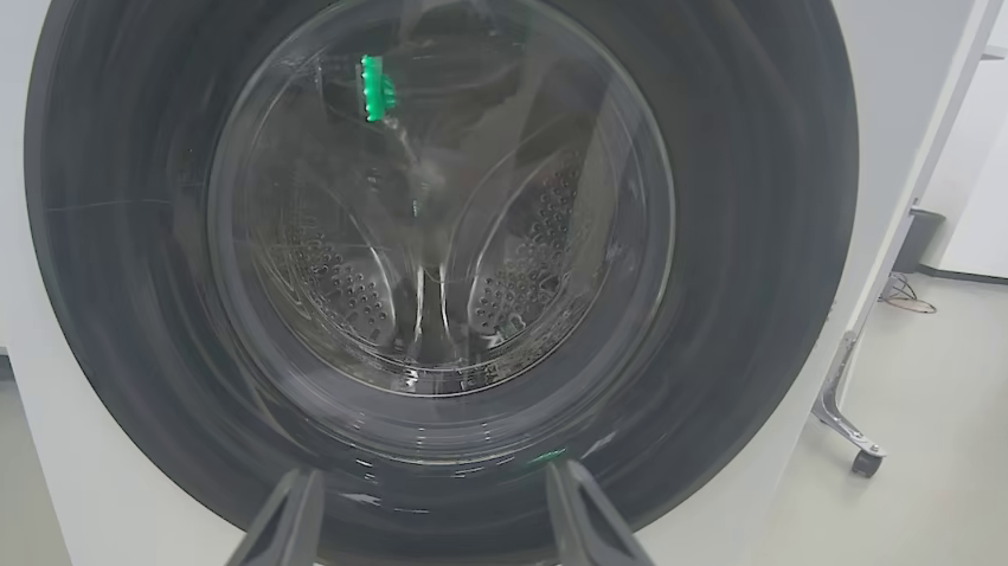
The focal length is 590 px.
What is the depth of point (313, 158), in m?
0.381
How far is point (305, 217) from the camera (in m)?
0.400
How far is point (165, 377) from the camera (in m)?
0.393
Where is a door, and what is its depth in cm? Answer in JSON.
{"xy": [139, 316], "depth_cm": 37.6}
